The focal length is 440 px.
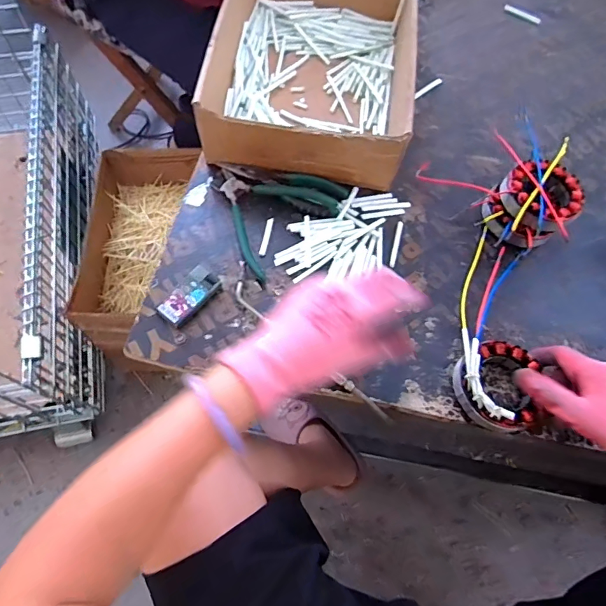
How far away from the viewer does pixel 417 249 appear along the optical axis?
1.715 ft

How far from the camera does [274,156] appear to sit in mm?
524

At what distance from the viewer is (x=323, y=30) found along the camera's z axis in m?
0.65

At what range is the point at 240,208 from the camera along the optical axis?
0.53 metres

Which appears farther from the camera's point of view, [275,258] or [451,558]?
[451,558]

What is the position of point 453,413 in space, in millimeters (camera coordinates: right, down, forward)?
(151, 110, 441)

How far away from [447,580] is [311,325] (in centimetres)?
79.5

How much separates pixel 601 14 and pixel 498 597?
105.3 cm

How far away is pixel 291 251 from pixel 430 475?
26.06 inches

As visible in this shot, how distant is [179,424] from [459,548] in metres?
0.81

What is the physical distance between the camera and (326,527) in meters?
0.90

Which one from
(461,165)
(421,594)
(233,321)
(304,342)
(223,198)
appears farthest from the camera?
(421,594)

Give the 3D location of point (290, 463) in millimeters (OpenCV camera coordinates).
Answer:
(-16, 206, 564)

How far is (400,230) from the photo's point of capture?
531mm

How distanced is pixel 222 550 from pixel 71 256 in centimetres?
65.8

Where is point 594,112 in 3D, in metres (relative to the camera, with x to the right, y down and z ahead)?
(0.427, -0.278, 0.647)

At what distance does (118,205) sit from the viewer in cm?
90.0

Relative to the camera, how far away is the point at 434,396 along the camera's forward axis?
449 millimetres

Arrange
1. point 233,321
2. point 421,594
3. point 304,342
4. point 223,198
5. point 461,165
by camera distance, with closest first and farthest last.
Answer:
point 304,342 → point 233,321 → point 223,198 → point 461,165 → point 421,594

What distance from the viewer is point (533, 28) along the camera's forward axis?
2.376 ft

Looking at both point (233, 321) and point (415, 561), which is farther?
point (415, 561)

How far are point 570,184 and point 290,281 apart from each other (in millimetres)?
341

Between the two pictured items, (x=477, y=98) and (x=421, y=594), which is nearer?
(x=477, y=98)
